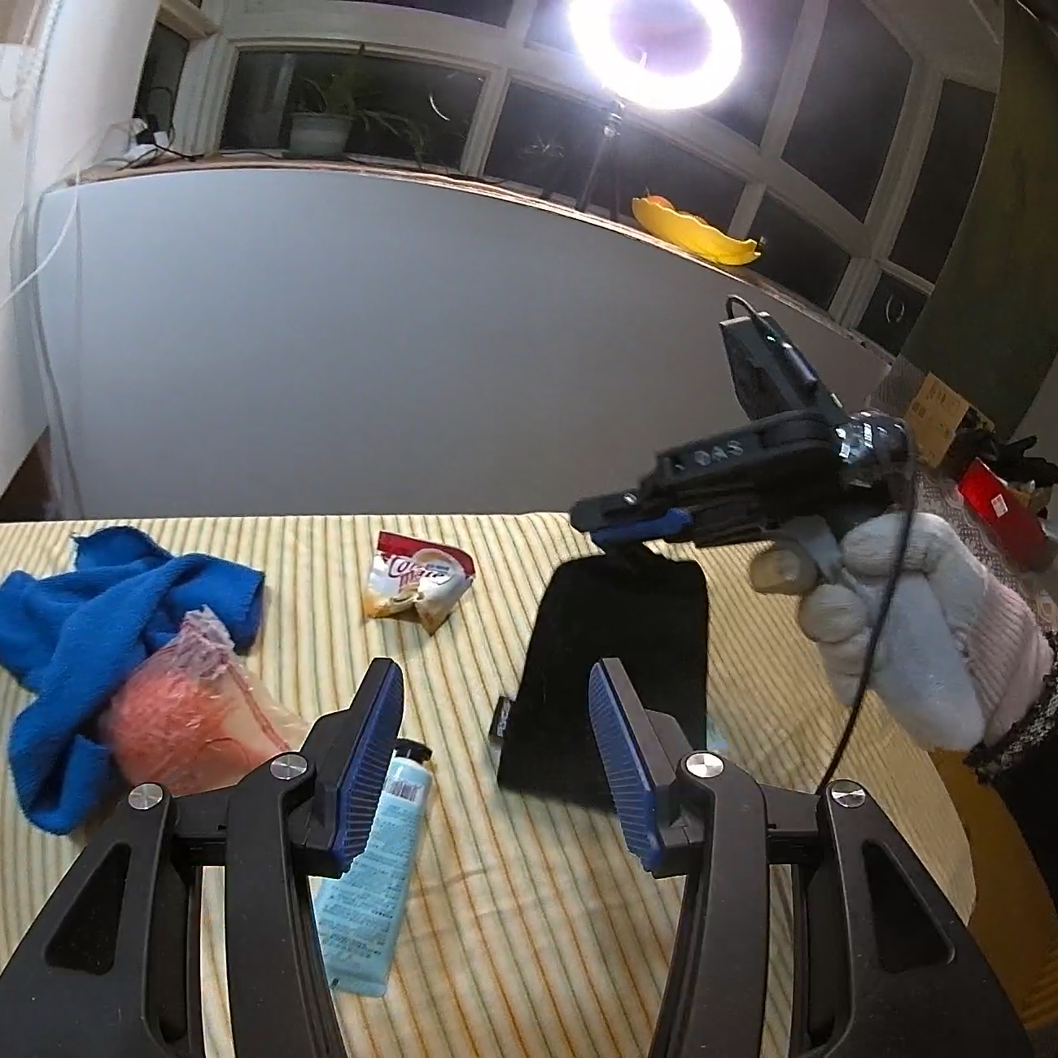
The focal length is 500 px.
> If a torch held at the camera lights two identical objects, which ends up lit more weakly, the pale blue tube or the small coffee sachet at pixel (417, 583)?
The small coffee sachet
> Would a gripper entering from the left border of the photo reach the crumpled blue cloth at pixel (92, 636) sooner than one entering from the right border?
Yes
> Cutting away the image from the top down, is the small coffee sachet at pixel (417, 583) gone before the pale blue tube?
Yes
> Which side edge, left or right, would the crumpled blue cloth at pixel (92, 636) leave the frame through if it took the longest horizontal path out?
Right
